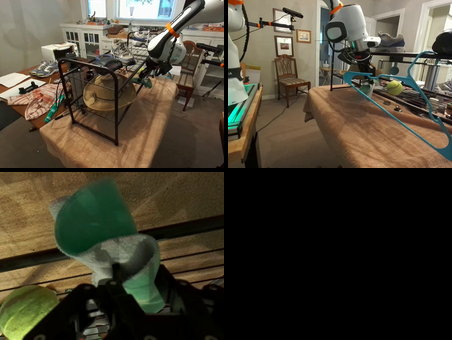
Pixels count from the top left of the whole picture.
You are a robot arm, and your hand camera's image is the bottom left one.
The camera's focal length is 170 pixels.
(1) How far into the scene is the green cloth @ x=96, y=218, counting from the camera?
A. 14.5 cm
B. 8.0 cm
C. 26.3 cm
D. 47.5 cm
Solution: A
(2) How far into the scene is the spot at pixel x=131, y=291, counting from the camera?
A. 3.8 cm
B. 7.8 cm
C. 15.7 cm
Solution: C
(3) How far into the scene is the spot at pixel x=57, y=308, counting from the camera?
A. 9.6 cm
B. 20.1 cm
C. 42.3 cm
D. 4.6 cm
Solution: A
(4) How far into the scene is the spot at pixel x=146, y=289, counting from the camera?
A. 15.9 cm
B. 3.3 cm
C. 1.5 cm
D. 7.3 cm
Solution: A
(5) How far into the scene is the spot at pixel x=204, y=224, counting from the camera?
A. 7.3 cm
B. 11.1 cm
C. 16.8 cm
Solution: C
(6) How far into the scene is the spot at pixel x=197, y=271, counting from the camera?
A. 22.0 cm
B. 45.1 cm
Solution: B
